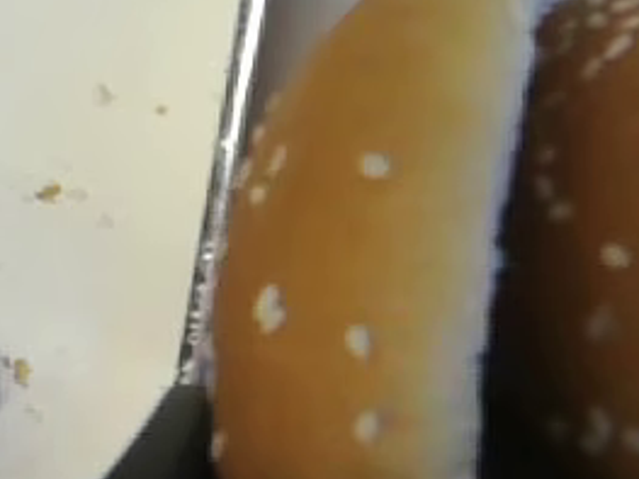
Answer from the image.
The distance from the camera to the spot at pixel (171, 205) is 20.1 centimetres.
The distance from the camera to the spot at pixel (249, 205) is 9.7 centimetres.
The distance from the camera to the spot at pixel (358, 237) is 8.7 centimetres.
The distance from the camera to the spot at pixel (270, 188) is 9.5 centimetres.
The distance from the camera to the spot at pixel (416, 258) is 8.7 centimetres.
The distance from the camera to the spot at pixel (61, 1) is 19.3 centimetres.
